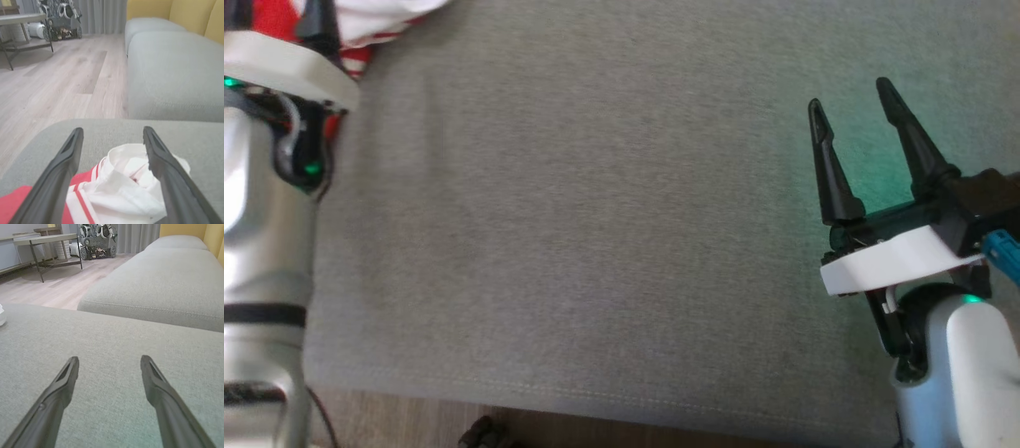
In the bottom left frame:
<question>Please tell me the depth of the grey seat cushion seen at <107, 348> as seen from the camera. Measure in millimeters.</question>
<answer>244mm</answer>
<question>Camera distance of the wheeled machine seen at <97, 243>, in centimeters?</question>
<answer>303.2cm</answer>
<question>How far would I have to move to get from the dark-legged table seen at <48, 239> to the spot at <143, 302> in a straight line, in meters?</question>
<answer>1.828m</answer>
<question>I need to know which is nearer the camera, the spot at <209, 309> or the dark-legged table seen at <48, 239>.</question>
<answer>The spot at <209, 309></answer>
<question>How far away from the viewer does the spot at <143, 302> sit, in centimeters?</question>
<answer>48.4cm</answer>
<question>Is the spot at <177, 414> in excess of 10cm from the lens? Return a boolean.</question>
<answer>False</answer>
